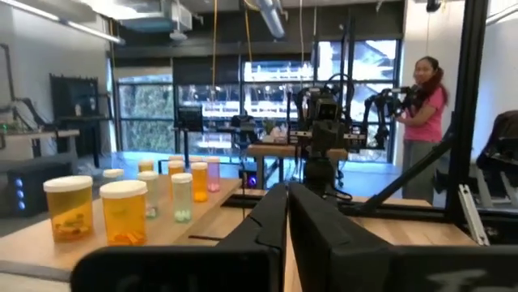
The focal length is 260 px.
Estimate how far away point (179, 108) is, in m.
4.35
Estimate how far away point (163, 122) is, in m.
4.68
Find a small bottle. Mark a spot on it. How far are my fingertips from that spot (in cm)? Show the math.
Where the fingertips would meet: pixel (286, 194), depth: about 11.0 cm
Small bottle: pixel (180, 178), depth: about 33.6 cm
Ahead = object depth - fingertip depth = 33.6 - 11.0 = 22.6 cm
Right of the fingertips: about -11.4 cm
Down from the fingertips: about 2.0 cm
Total distance = sqrt(ahead^2 + right^2 + down^2) = sqrt(22.6^2 + (-11.4)^2 + 2.0^2) = 25.4 cm
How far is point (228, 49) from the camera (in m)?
4.41
